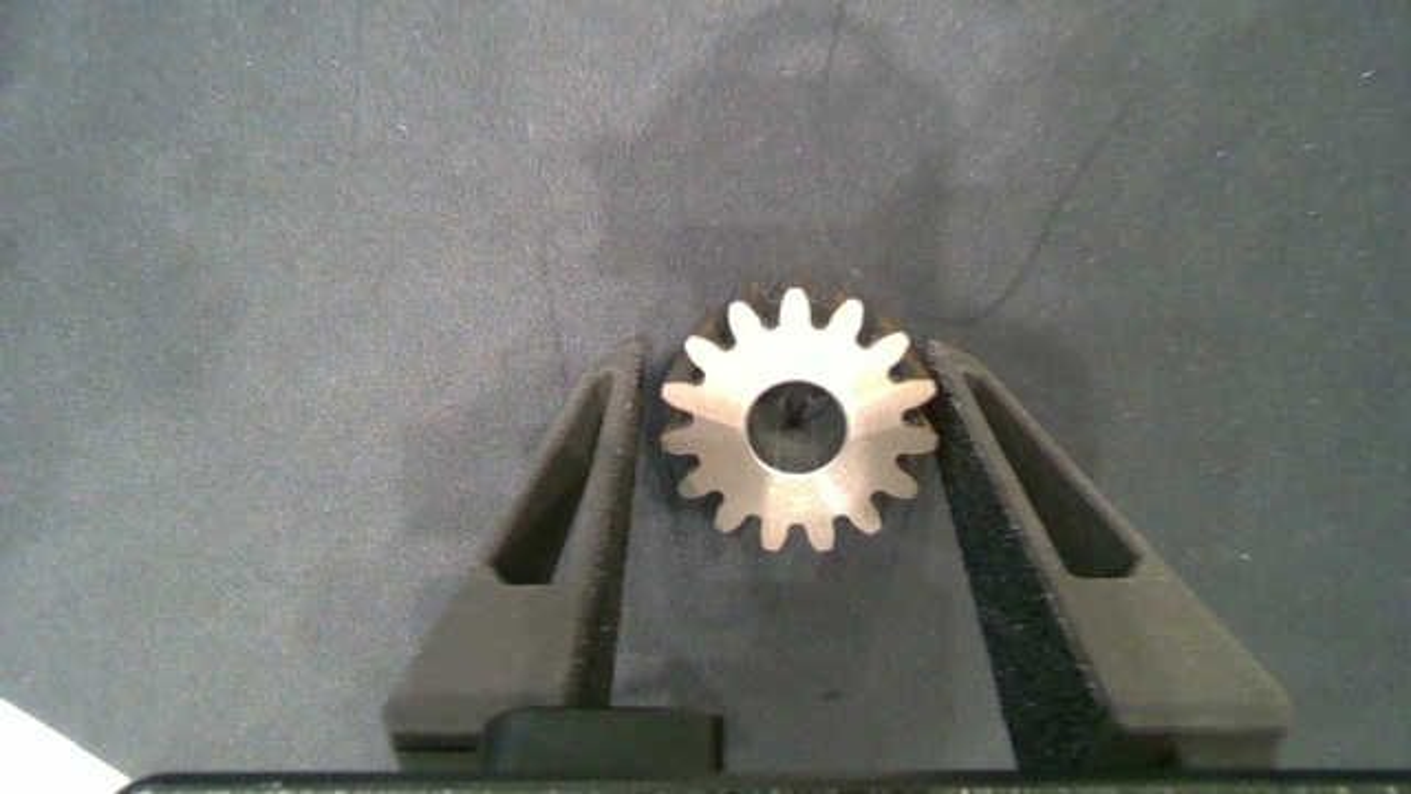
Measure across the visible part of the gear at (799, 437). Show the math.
Physical size ≈ 3.7 cm
Endpoints: (799, 290), (799, 523)
Size in pixels = 523 - 290 = 233 px
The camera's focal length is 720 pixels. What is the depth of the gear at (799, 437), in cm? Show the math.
Depth = focal length * physical size / size in pixels = 720 * 3.7 / 233 = 11.4 cm
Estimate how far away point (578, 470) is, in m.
0.09
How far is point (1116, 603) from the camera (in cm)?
7.1
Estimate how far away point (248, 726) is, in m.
0.17
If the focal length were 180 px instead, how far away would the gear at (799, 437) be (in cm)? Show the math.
Depth = focal length * physical size / size in pixels = 180 * 3.7 / 233 = 2.9 cm
